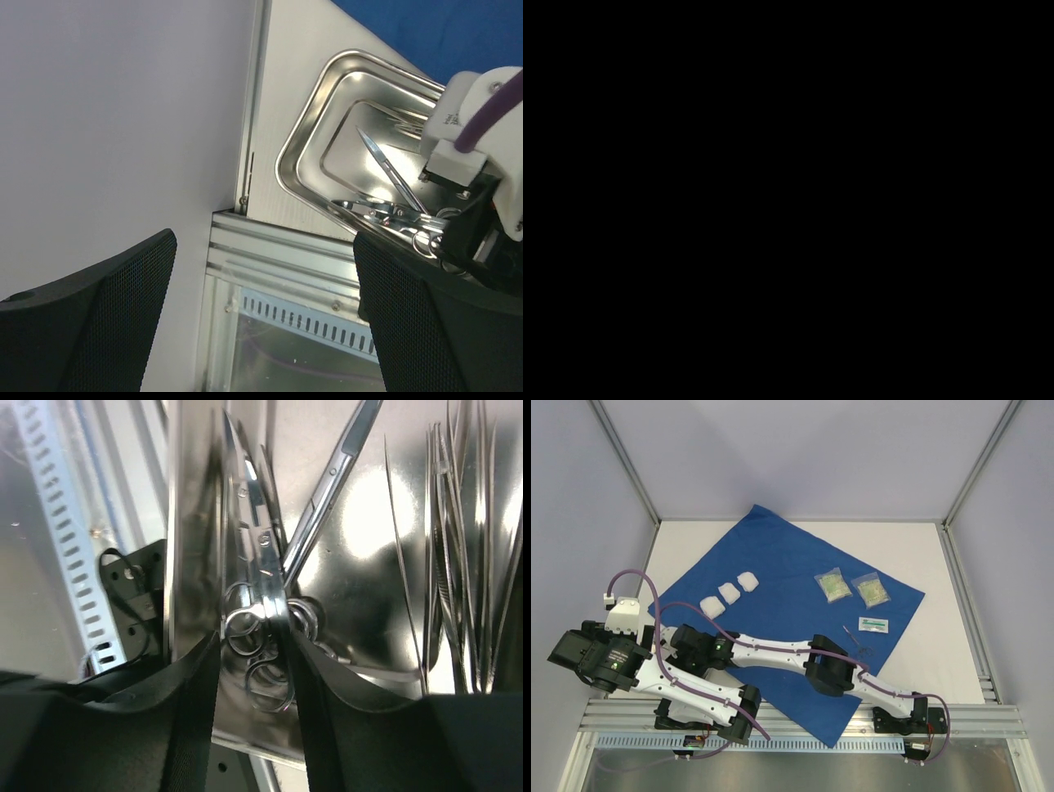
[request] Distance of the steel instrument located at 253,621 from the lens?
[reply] 175 millimetres.
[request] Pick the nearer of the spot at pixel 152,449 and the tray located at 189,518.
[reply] The tray located at 189,518.
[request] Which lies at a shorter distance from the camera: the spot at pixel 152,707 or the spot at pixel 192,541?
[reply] The spot at pixel 152,707.
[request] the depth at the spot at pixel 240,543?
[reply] 177 millimetres.
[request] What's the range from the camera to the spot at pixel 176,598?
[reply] 157 millimetres.
